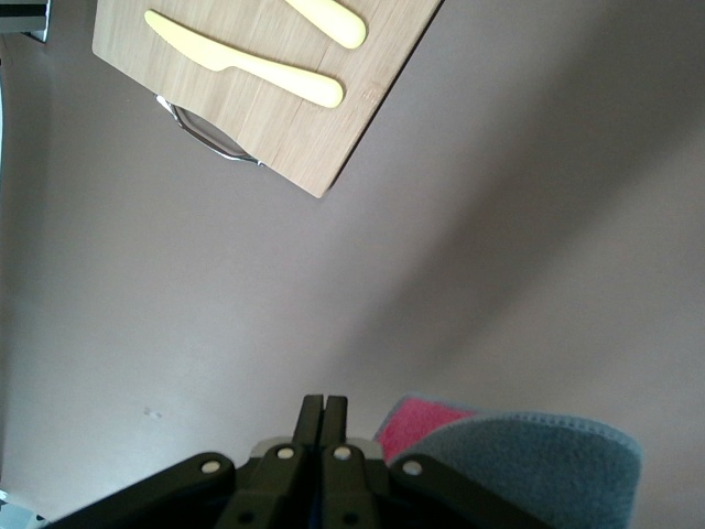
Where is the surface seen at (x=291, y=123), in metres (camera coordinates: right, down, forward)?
(-0.054, -0.121, 0.361)

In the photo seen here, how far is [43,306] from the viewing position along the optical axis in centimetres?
58.5

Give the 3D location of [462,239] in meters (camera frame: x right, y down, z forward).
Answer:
(0.098, -0.024, 0.392)

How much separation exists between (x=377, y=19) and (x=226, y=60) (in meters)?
0.126

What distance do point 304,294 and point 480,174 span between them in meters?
0.222

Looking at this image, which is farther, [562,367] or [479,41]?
[562,367]

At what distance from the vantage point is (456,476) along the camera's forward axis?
4.19 inches

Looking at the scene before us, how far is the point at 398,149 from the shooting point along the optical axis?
0.364 metres

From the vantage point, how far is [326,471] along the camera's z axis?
0.361 feet

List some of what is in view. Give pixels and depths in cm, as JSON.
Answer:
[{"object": "cloth", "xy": [530, 459], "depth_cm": 13.2}]

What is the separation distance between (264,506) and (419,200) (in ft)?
1.056

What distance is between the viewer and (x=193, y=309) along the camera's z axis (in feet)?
1.695

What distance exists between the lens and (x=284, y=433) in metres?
0.600

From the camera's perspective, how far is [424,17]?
11.82 inches

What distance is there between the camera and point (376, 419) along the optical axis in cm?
53.7

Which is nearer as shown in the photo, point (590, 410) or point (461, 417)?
point (461, 417)

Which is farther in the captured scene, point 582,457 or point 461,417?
point 461,417

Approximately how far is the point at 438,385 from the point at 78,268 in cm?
46.3
